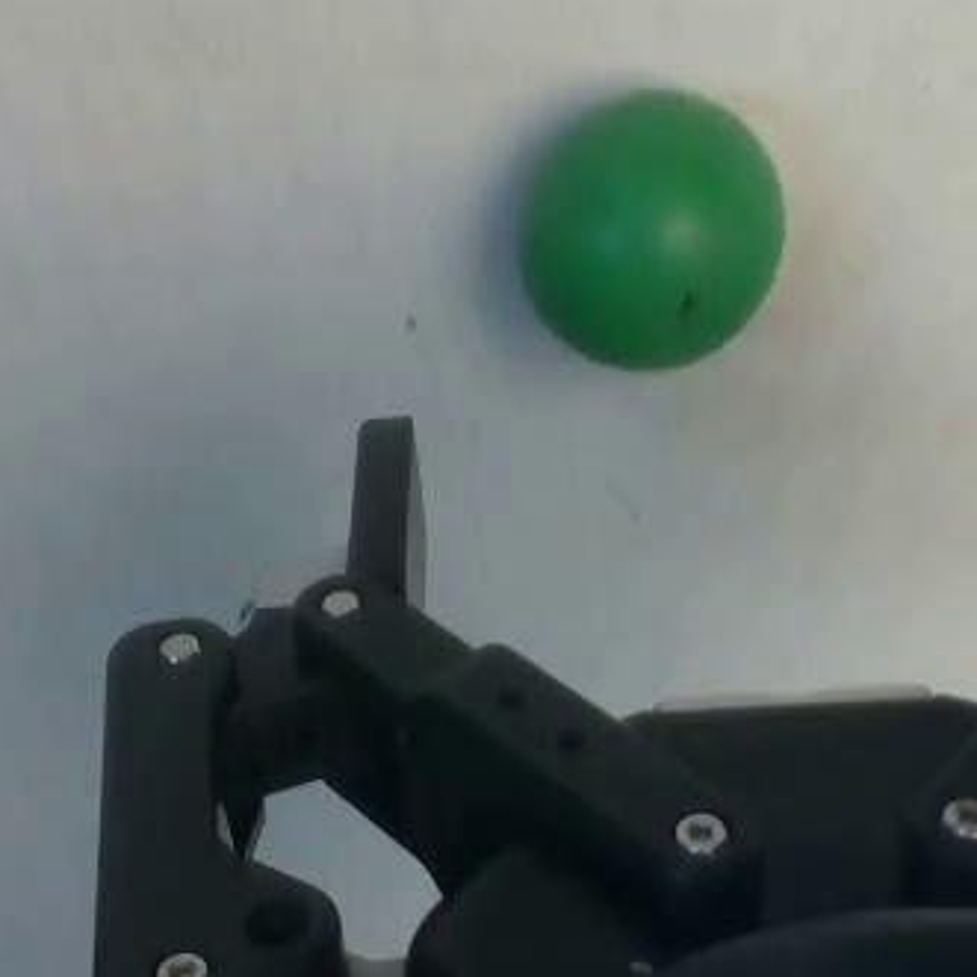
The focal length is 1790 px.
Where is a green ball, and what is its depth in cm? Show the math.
Pixel: (650, 222)
Endpoints: (652, 90), (652, 370)
Size in the image = 370 - 90 = 280 px
True size ≈ 4.4 cm
Distance from the camera = focal length * true size / size in the image = 1790 * 4.4 / 280 = 28.1 cm
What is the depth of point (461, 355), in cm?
33.7
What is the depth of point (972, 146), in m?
0.31
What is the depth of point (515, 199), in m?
0.32
